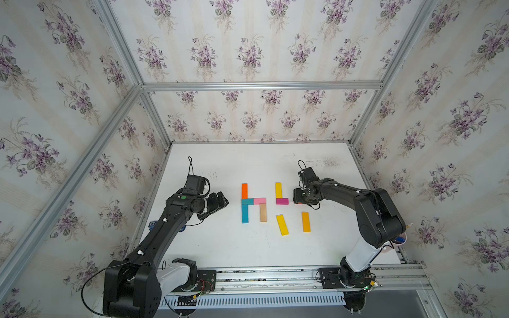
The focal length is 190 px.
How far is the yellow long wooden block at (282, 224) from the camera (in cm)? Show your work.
Endpoints: (278, 214), (285, 235)
True span ≈ 9.5 cm
Apparent span = √((285 - 278)² + (235 - 214)²) = 22 px
Distance = focal length · true span / apparent span = 190 · 9.5 / 22 = 82.0 cm
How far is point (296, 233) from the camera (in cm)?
87.1
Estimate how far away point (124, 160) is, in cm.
87.5
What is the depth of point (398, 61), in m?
0.86
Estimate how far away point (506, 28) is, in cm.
52.9
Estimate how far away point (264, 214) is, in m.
0.92
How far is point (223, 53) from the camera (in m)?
0.87
